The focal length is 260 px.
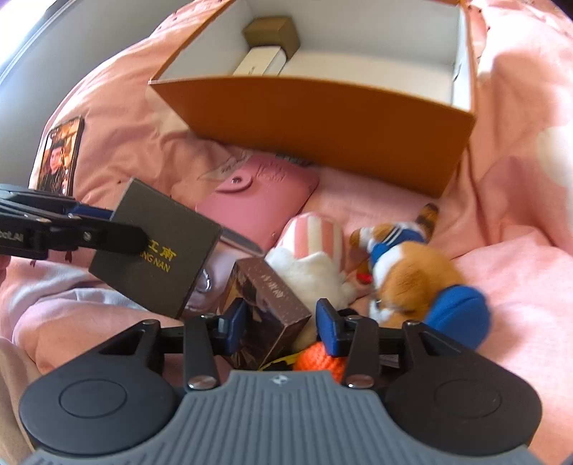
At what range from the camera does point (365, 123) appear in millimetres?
169

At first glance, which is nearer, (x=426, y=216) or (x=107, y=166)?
(x=426, y=216)

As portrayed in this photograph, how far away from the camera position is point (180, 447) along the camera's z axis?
1.36 inches

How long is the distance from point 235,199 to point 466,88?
21.2cm

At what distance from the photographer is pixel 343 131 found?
191 mm

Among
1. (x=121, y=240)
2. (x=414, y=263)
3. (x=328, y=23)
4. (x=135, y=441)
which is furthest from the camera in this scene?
(x=328, y=23)

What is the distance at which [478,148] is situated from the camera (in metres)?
0.187

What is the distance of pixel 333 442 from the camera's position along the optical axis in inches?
1.48

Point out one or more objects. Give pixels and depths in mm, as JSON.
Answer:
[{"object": "phone", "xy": [59, 157], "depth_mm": 245}, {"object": "small brown patterned box", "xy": [266, 311], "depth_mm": 128}]

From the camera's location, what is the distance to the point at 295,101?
180 millimetres

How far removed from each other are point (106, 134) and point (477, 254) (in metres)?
0.402

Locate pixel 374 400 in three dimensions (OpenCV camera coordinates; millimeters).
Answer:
(20, 34, 48)

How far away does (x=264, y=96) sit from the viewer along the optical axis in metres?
0.186

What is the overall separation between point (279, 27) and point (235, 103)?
183 mm

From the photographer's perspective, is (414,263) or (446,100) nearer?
(414,263)

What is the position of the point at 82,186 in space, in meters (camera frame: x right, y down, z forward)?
(-0.233, -0.064, 0.246)

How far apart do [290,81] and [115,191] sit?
0.704 ft

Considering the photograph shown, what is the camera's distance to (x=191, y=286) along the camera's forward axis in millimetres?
161
